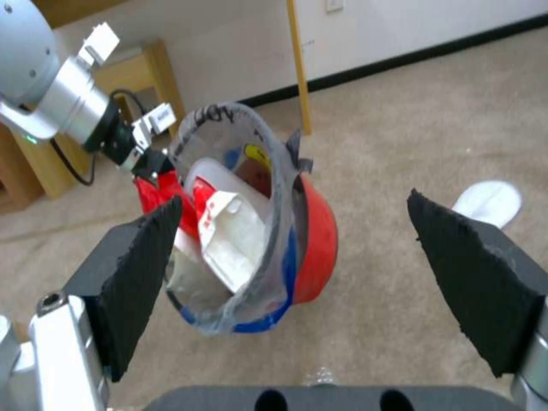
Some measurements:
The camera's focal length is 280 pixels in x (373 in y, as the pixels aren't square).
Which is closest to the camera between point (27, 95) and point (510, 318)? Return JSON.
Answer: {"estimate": "point (510, 318)"}
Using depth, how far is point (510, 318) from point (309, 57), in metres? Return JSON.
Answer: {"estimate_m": 1.49}
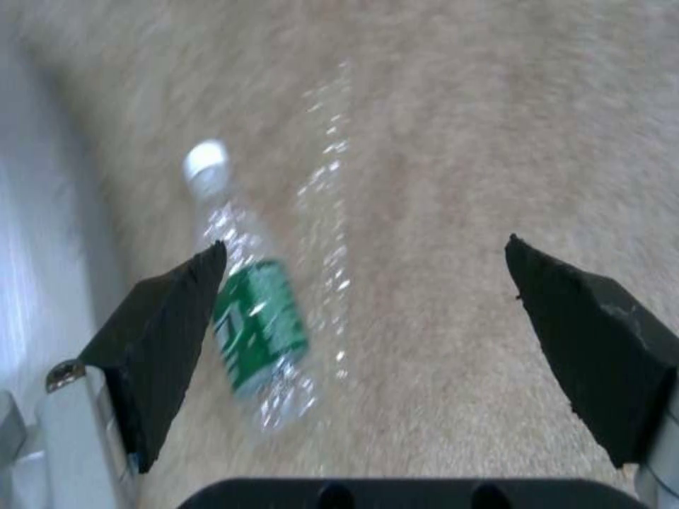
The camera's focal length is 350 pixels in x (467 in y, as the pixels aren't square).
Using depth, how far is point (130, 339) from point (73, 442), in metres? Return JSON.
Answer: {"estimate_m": 0.02}
